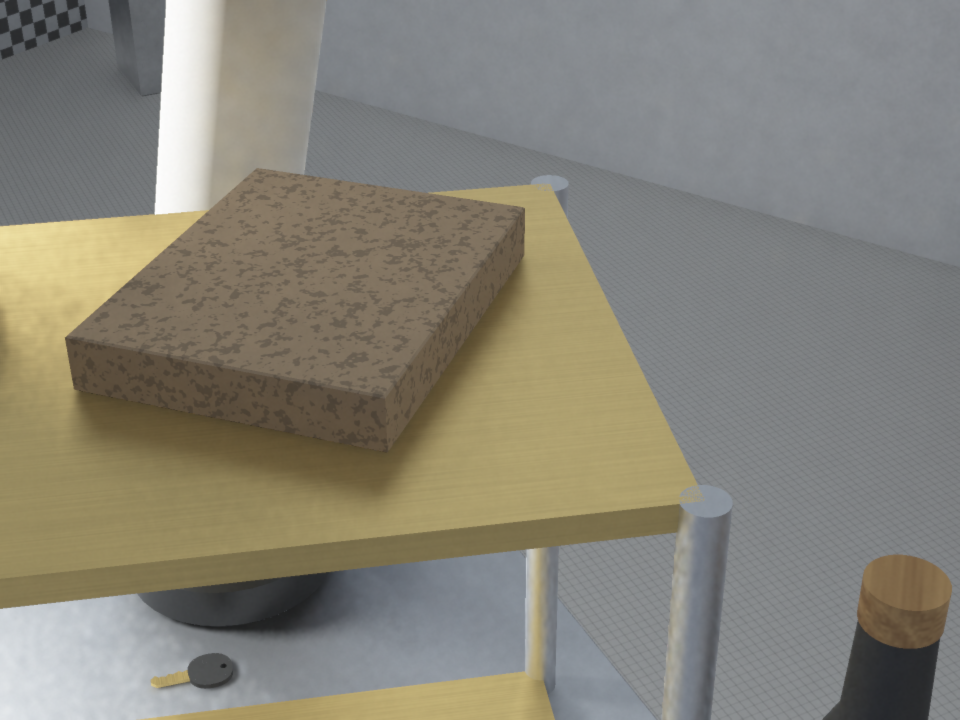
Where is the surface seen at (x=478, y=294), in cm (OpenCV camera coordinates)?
(-0.1, -2.7, 61.1)

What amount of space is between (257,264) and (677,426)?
2.171 metres

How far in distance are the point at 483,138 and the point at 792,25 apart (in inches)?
36.05

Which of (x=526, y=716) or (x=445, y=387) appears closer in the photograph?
(x=445, y=387)

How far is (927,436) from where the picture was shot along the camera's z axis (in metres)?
2.697

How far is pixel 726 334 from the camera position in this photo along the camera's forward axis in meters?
3.003

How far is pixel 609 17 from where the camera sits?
11.394 ft

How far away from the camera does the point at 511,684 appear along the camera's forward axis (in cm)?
88.8

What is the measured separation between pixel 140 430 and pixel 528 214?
229mm

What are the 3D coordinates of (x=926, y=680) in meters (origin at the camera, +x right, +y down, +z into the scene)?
(0.157, 0.113, 0.531)

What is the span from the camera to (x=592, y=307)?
628mm

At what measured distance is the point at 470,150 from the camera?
377.3 centimetres

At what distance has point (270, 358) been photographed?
0.549m

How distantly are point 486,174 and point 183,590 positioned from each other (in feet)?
9.147

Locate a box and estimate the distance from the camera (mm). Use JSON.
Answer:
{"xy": [304, 307], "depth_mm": 580}

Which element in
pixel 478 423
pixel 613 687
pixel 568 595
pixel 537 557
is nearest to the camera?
pixel 478 423

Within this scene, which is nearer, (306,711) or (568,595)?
(306,711)

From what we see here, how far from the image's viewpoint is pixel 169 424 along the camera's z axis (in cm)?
55.7
